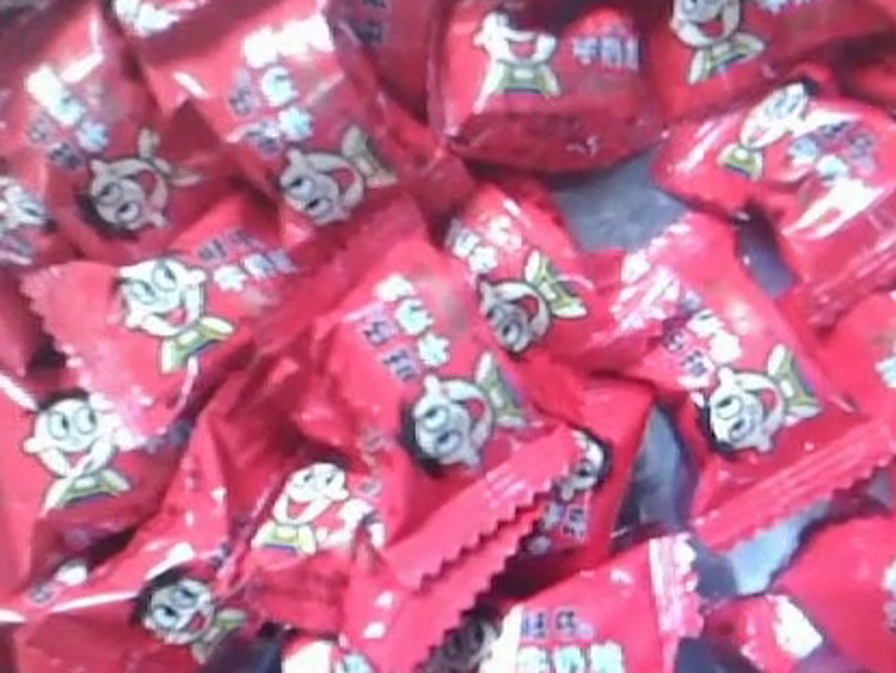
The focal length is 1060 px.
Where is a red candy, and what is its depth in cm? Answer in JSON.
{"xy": [537, 100], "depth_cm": 14.0}
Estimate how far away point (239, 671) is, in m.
0.104
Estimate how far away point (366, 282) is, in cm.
13.4
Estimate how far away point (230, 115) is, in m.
0.133
